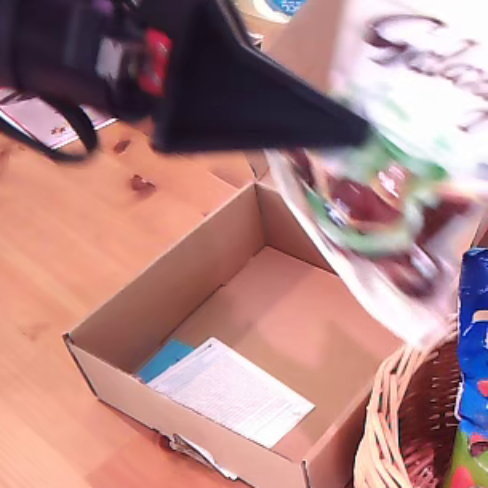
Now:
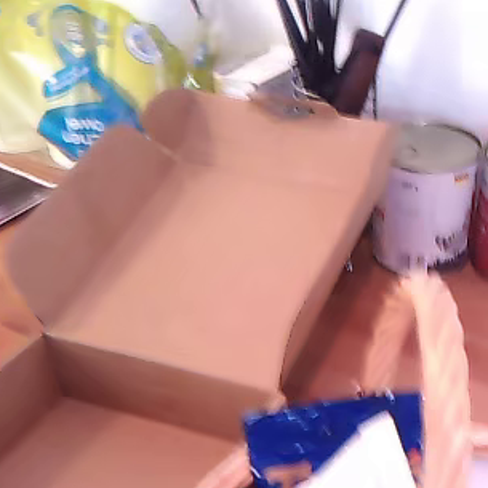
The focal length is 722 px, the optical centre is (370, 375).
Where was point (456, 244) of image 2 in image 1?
out of view
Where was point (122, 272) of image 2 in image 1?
hidden
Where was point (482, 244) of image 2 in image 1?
out of view
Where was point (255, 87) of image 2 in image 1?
out of view
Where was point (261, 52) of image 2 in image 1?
out of view
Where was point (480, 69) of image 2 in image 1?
out of view
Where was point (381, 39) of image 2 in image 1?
out of view
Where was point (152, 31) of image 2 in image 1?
out of view
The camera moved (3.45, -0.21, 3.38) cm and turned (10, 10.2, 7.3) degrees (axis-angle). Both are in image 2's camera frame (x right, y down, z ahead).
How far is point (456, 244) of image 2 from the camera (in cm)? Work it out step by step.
Same point in image 1: out of view, so can't triangulate
Estimated depth ≈ 69.9 cm
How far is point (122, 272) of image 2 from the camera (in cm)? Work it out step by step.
Same point in image 1: hidden, so can't triangulate
Estimated depth ≈ 56.4 cm
